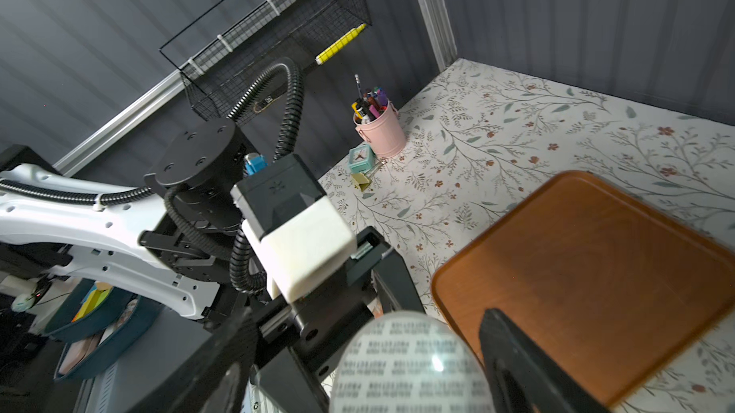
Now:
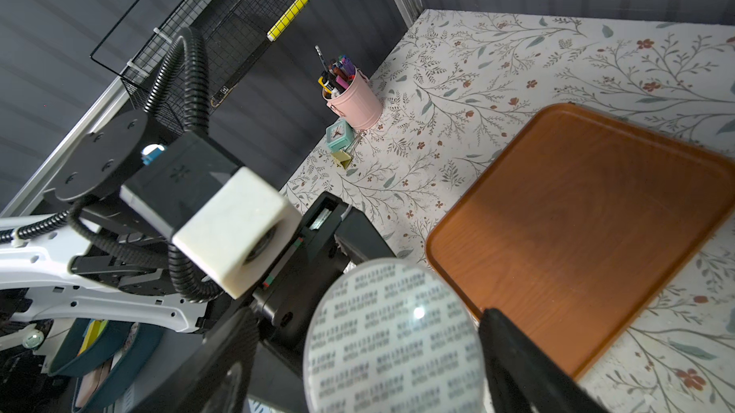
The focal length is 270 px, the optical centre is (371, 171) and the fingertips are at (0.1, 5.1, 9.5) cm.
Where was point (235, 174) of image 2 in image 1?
[318, 199]
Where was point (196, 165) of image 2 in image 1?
[291, 184]
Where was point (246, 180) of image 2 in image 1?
[326, 208]
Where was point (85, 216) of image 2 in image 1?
[175, 201]
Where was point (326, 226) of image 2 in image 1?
[365, 260]
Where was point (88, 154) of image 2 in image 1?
[183, 148]
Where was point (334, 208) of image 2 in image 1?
[376, 245]
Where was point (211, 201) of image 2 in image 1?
[296, 217]
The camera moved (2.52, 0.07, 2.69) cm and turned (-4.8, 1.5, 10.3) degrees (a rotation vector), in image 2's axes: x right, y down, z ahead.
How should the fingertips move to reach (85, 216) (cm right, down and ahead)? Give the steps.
Same point in image 1: (175, 201)
Lens distortion: small
With the camera's turn undone = (175, 201) rotated by (4.8, -1.5, -10.3) degrees = (173, 214)
Parallax in x = 173 - 85 = 88 px
Pixels from centre = 173 - 371 = -198 px
Depth = (focal length * move right - pixels from centre * move ahead) / parallax = (270 * 2.52 - (-198) * 2.69) / 88 = (680.4 - (-532.62)) / 88 = 1213.02 / 88 = 13.8 cm
Right of the camera = (x - centre x) * depth / focal length = (85 - 371) * 13.8 / 270 = -14.6 cm
Down from the camera = (y - centre y) * depth / focal length = (216 - 171) * 13.8 / 270 = 2.3 cm
From the fingertips = (right, down, depth) - fingertips = (-14.6, 2.3, 13.8) - (0.1, 5.1, 9.5) = (-14.7, -2.8, 4.3) cm
Is that point where the fingertips would close? no
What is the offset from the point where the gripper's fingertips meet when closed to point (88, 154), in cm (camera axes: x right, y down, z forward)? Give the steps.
Same point in image 1: (183, 148)
Lens distortion: small
With the camera's turn undone = (183, 148) rotated by (4.8, -1.5, -10.3) degrees = (168, 160)
Parallax in x = 168 - 88 = 80 px
Pixels from centre = 168 - 371 = -203 px
Depth = (focal length * move right - pixels from centre * move ahead) / parallax = (270 * 2.52 - (-203) * 2.69) / 80 = (680.4 - (-546.07)) / 80 = 1226.47 / 80 = 15.3 cm
Right of the camera = (x - centre x) * depth / focal length = (88 - 371) * 15.3 / 270 = -16.0 cm
Down from the camera = (y - centre y) * depth / focal length = (154 - 171) * 15.3 / 270 = -1.0 cm
From the fingertips = (right, down, depth) - fingertips = (-16.0, -1.0, 15.3) - (0.1, 5.1, 9.5) = (-16.1, -6.1, 5.8) cm
Is that point where the fingertips would close? no
